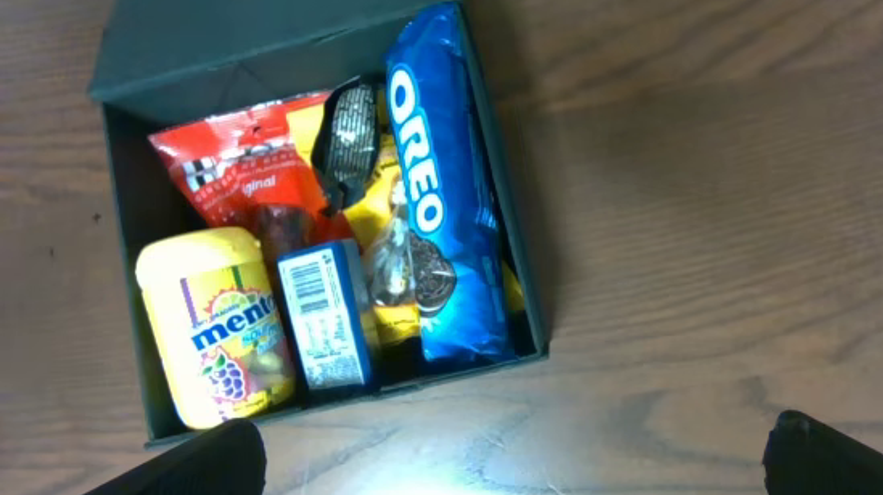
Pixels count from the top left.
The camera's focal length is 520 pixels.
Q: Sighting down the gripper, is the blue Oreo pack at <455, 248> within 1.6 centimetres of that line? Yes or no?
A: No.
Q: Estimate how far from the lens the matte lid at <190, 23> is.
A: 27.1 centimetres.
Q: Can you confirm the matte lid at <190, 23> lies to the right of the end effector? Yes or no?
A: No.
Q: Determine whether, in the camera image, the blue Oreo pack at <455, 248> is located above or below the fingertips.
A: Above.
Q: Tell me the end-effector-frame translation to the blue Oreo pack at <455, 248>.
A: Left: 2.5 centimetres, down: 2.1 centimetres and forward: 14.6 centimetres.
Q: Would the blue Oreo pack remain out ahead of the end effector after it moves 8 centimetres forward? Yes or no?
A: Yes.
